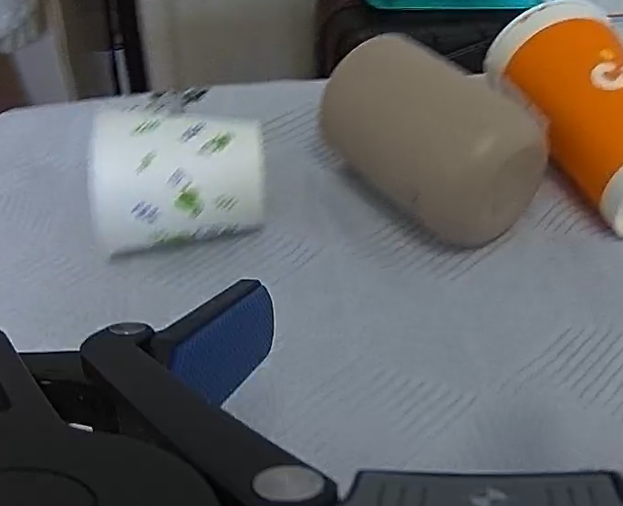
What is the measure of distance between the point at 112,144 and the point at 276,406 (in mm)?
134

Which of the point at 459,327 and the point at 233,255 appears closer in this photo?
the point at 459,327

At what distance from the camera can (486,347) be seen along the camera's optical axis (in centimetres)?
29.1

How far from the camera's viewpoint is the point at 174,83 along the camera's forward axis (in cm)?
108.3

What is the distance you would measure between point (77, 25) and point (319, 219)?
40.41 inches

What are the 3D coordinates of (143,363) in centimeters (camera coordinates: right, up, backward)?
(-2.4, -1.6, -9.5)

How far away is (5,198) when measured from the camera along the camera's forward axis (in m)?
0.363

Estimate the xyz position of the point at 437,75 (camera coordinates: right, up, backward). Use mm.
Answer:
(61, 87, -322)

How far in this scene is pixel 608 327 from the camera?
0.963 feet

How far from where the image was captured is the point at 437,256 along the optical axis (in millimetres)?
333

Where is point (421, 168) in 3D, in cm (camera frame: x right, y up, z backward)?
(5.0, 3.9, -30.7)

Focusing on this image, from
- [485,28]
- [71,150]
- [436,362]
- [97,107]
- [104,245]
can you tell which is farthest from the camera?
[485,28]

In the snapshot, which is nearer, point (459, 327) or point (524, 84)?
point (459, 327)

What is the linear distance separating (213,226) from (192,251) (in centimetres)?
2.4

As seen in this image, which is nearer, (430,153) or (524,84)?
(430,153)

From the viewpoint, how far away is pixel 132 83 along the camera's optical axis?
1.113 meters

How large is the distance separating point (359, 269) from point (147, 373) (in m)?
0.241

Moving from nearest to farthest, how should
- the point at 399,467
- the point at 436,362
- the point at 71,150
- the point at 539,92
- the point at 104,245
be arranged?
the point at 399,467
the point at 436,362
the point at 104,245
the point at 539,92
the point at 71,150

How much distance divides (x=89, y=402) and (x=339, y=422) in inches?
7.09

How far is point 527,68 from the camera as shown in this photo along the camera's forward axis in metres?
0.360

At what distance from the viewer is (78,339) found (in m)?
0.299

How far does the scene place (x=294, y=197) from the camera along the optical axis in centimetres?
36.4

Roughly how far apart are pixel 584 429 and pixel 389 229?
0.143m
